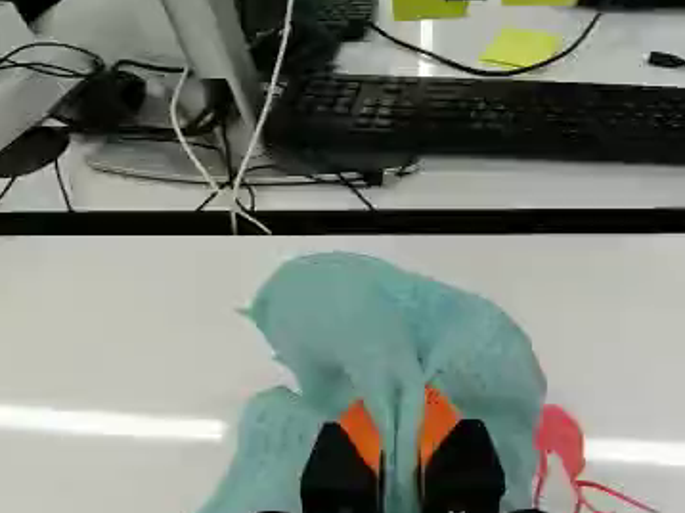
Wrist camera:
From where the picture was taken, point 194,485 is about 11.0 inches away.
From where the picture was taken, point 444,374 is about 7.0 inches away.
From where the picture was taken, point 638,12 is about 24.8 inches away.
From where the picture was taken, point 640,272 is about 13.5 inches away.
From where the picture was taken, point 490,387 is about 6.9 inches away.
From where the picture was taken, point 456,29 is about 25.3 inches away.
